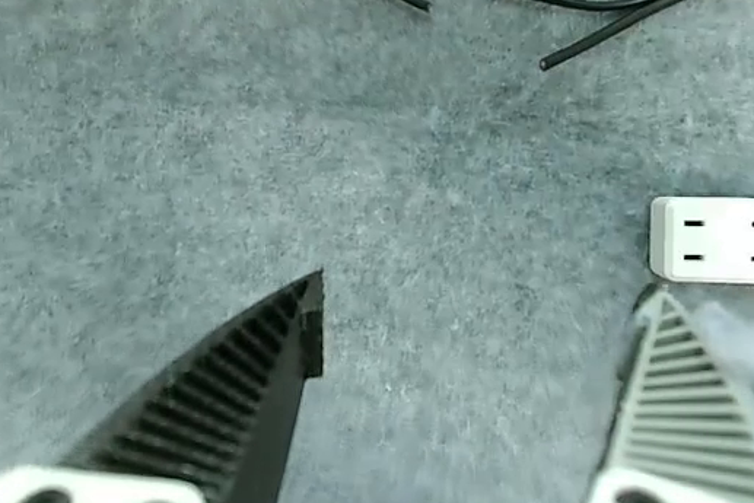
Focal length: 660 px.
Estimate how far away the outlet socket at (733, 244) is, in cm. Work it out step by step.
Physical size ~ 2.9 cm
Endpoints: (733, 197), (733, 283)
Size in the image = 283 - 197 = 86 px
Depth = focal length * physical size / size in the image = 660 * 2.9 / 86 = 22.3 cm
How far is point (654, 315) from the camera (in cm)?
10.9
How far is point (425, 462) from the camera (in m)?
0.260
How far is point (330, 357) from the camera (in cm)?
27.2
